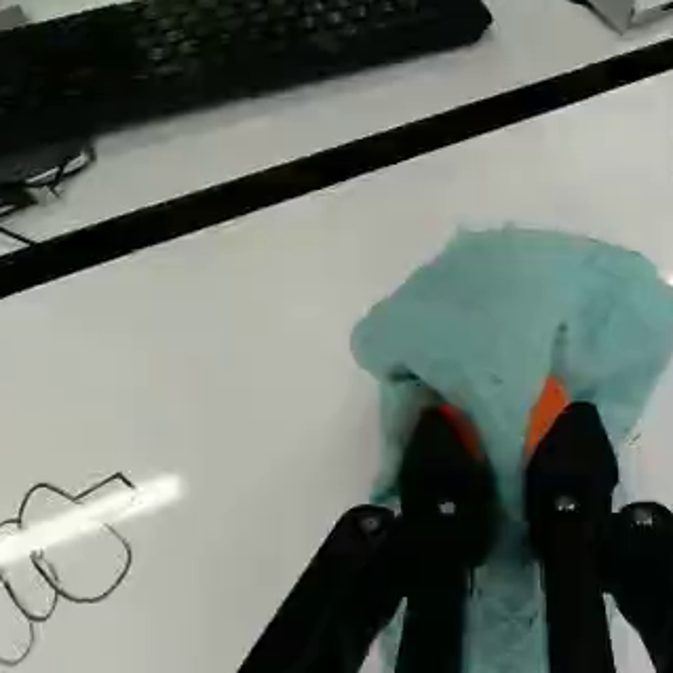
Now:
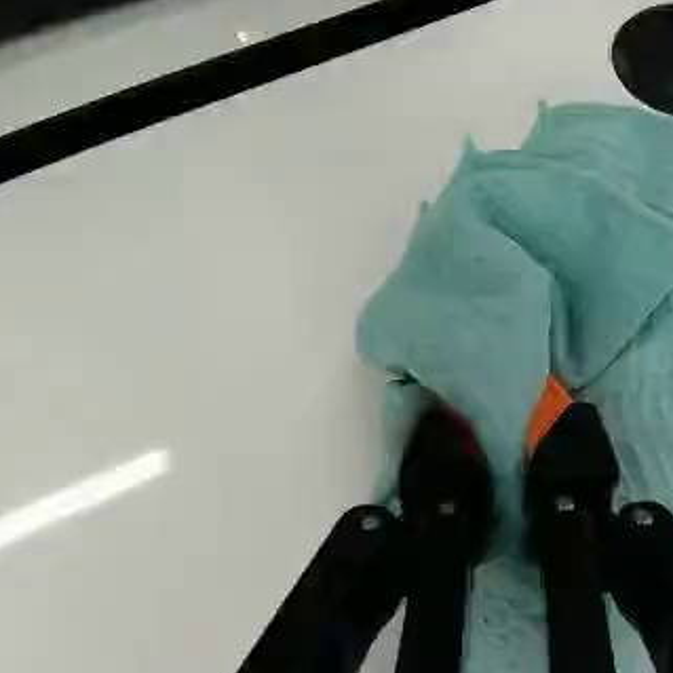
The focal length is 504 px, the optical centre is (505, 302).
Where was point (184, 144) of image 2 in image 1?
[316, 217]
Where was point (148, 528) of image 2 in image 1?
[295, 548]
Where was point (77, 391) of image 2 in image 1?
[231, 426]
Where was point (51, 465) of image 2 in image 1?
[211, 489]
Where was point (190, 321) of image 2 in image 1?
[326, 371]
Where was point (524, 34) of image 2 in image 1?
[601, 134]
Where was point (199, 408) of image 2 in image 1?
[335, 446]
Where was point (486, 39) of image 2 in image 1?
[568, 136]
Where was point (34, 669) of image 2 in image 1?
[197, 668]
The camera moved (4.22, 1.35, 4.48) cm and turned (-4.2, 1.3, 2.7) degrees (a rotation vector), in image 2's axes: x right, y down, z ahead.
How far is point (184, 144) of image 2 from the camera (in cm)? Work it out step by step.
In image 1: (316, 217)
Lens distortion: small
Without the rotation = (316, 217) rotated by (4.2, -1.3, -2.7) degrees = (295, 187)
Parallax in x = 295 - 184 = 111 px
Pixels from centre = 295 - 505 = -210 px
Depth = (focal length * move right - pixels from centre * move ahead) / parallax = (504 * 4.22 - (-210) * 4.48) / 111 = (2126.88 - (-940.8)) / 111 = 3067.68 / 111 = 27.6 cm
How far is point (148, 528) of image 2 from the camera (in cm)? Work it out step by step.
In image 1: (295, 548)
Lens distortion: small
Without the rotation = (295, 548) rotated by (4.2, -1.3, -2.7) degrees = (299, 515)
Parallax in x = 299 - 148 = 151 px
Pixels from centre = 299 - 505 = -206 px
Depth = (focal length * move right - pixels from centre * move ahead) / parallax = (504 * 4.22 - (-206) * 4.48) / 151 = (2126.88 - (-922.88)) / 151 = 3049.76 / 151 = 20.2 cm
